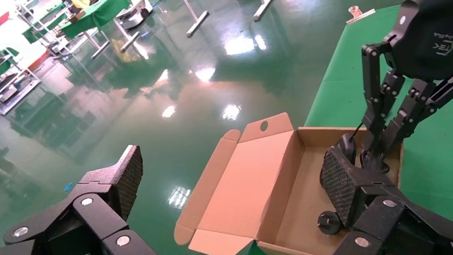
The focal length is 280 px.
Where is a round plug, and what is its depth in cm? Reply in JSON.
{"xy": [328, 220], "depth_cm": 43.6}
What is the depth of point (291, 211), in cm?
49.5
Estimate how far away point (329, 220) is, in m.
0.43
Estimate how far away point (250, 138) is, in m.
0.63
